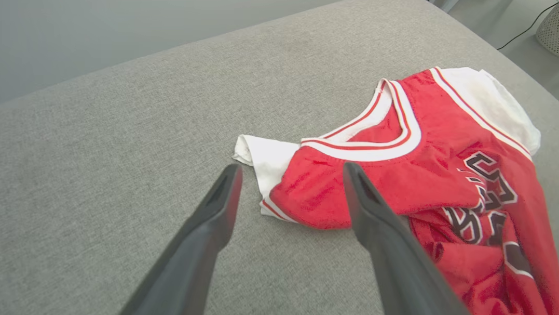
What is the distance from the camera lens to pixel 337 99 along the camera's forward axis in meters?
0.275

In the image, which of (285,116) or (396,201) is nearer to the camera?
(396,201)

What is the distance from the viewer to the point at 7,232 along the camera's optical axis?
0.157 m

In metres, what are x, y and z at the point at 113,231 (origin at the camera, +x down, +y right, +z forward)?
(0.050, -0.112, 0.171)

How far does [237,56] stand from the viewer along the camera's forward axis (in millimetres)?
290

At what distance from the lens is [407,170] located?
0.645 feet

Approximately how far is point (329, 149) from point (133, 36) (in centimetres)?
40.2

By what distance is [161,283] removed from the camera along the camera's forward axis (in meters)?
0.061

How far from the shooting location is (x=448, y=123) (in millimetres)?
239

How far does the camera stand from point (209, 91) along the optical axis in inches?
10.12

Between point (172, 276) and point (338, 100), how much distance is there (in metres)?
0.248

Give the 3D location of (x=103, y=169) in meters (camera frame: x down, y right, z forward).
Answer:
(0.009, -0.135, 0.194)

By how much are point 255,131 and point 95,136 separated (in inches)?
5.26

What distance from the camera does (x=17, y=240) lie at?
0.155 m

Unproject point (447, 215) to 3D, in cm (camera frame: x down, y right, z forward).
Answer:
(4.5, 12.8, 18.9)

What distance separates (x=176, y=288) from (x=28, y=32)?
0.460 metres

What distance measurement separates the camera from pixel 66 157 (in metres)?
0.193

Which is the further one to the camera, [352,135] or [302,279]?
[352,135]

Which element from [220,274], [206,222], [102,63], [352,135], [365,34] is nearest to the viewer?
[206,222]

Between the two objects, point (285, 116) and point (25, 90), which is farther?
point (25, 90)

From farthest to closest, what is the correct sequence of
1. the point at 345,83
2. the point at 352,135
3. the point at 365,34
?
the point at 365,34, the point at 345,83, the point at 352,135

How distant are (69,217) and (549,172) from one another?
1.501 feet

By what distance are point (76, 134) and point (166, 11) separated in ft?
1.005
